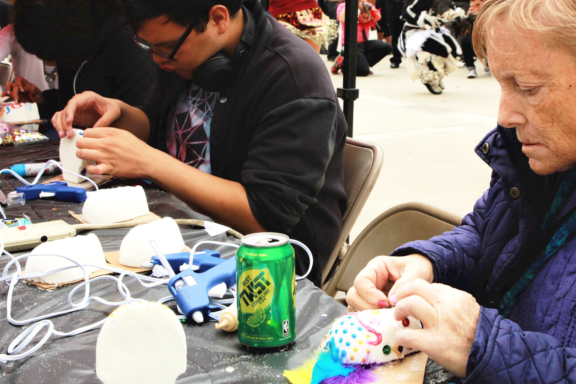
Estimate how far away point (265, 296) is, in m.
1.00
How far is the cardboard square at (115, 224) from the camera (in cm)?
163.8
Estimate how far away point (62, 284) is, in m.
1.26
